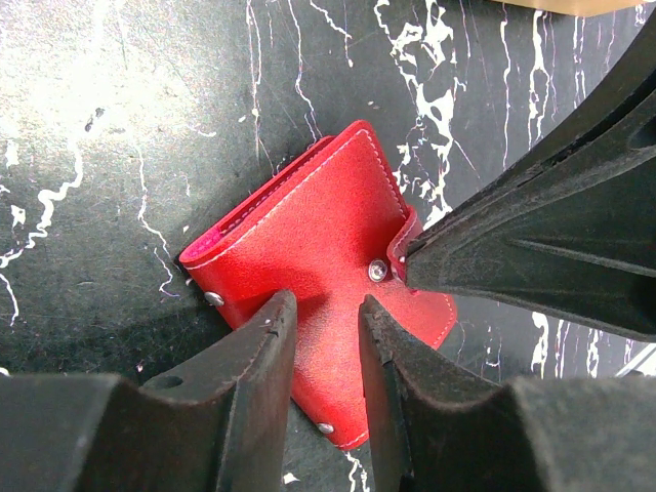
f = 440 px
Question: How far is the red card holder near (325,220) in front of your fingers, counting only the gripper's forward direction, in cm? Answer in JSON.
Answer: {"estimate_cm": 2.2}

